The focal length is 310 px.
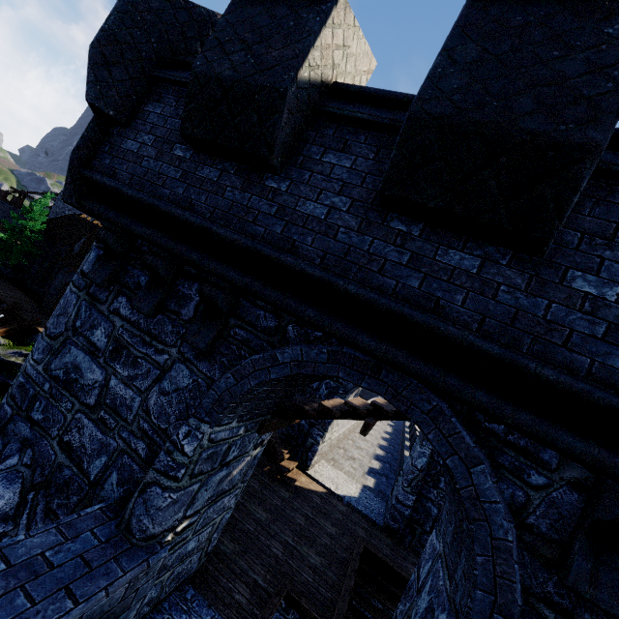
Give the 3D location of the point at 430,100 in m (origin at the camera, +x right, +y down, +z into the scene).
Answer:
(0.97, -1.68, 2.48)

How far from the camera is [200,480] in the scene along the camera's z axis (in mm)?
3760

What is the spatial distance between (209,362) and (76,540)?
207cm

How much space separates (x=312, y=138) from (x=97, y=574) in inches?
187

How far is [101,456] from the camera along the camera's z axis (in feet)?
12.7

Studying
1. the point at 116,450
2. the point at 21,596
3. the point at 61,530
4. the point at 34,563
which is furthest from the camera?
the point at 116,450

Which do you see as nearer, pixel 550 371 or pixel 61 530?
pixel 550 371

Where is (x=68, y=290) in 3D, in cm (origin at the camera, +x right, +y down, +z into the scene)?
(-374, -29, 480)

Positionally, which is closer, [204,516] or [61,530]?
[61,530]

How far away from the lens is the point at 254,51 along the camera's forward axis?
320cm

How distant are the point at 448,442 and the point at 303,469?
30.6ft

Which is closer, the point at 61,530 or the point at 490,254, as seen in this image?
the point at 490,254

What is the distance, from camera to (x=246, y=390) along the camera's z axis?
11.1ft

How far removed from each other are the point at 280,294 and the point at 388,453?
19261 millimetres

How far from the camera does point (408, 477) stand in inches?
379

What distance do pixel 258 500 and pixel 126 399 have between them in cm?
542

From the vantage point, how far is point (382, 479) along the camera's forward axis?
14.1 m

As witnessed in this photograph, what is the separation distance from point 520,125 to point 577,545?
3.12m

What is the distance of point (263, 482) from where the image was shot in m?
8.72

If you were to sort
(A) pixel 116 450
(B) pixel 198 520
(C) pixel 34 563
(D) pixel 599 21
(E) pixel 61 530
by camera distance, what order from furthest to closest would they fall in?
(B) pixel 198 520
(A) pixel 116 450
(E) pixel 61 530
(C) pixel 34 563
(D) pixel 599 21

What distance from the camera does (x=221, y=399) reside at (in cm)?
346

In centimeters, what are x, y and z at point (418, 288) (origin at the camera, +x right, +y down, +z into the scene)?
(95, -18, 270)

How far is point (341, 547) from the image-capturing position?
25.0 ft
